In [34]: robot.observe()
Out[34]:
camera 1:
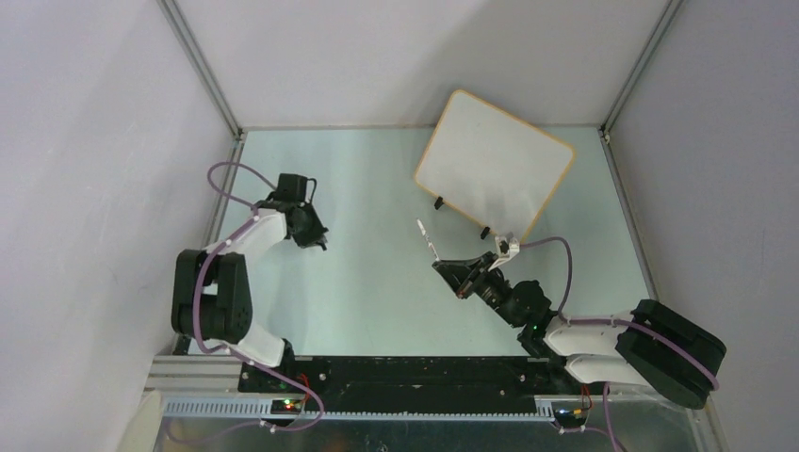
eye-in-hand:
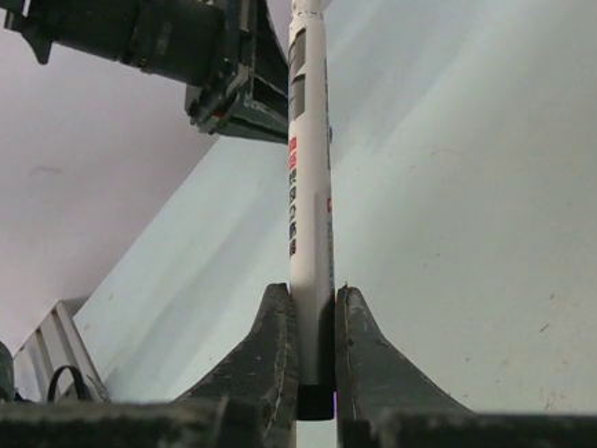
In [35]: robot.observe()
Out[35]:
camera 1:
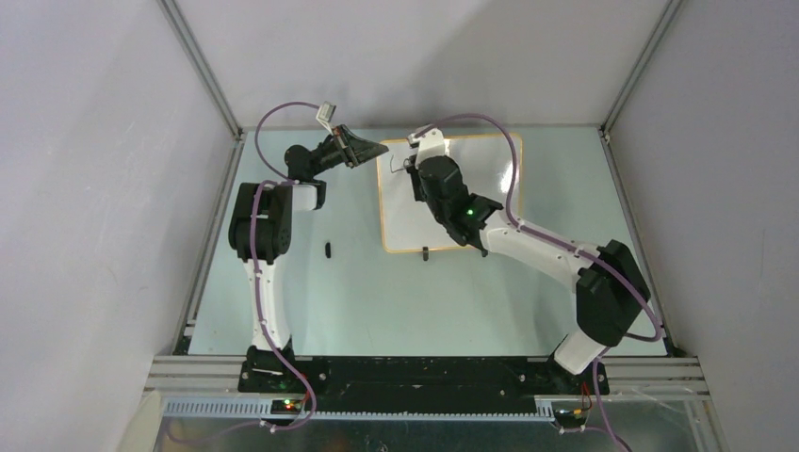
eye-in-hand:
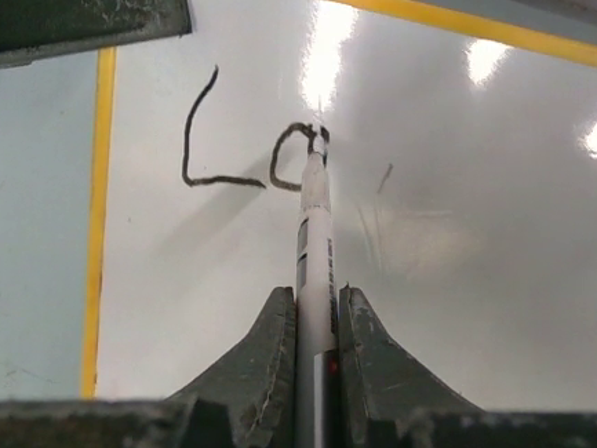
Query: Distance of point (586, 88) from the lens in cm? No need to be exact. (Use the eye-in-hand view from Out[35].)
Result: 18 centimeters
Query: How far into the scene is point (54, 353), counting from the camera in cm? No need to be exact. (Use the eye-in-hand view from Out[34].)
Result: 66 centimeters
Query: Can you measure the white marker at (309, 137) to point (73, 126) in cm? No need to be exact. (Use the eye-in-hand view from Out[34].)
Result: 64 centimeters
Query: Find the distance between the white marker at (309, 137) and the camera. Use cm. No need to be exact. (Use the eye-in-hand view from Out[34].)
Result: 14 centimeters
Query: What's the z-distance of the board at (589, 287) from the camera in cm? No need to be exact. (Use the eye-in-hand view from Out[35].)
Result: 21 centimeters
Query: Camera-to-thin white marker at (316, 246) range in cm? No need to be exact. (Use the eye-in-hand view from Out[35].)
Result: 15 centimeters
